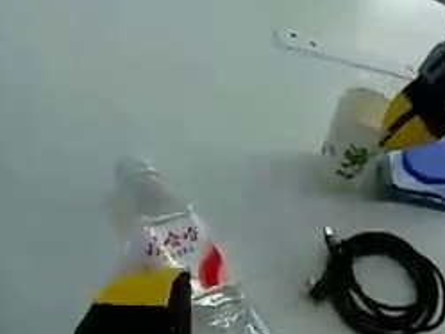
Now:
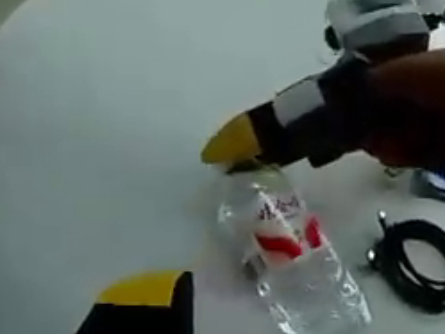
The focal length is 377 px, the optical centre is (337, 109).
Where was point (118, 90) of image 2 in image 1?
[40, 101]
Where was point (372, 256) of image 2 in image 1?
[314, 282]
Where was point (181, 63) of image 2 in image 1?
[111, 63]
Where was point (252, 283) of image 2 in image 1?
hidden
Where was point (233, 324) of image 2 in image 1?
out of view
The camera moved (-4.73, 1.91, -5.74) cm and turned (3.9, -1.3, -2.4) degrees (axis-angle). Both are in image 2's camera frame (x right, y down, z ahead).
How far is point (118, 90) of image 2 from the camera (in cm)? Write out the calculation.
In image 1: (40, 101)
Lens distortion: too large to triangulate
Depth ≈ 32.7 cm
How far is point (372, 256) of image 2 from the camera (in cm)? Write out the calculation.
In image 1: (314, 282)
Lens distortion: too large to triangulate
Depth ≈ 31.0 cm
